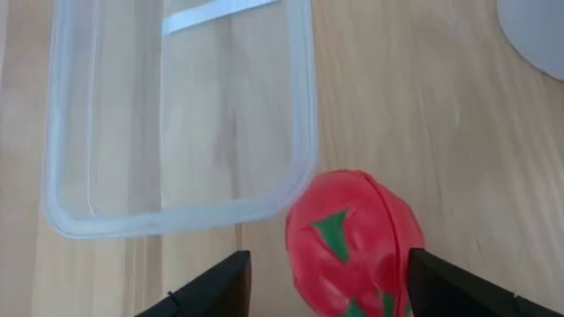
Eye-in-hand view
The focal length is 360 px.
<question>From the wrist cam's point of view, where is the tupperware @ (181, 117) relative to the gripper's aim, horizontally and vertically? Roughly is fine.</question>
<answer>Needs 8 centimetres to the left and 3 centimetres up to point at the tupperware @ (181, 117).</answer>
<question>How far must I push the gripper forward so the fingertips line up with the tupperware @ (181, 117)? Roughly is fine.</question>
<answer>11 centimetres forward.</answer>
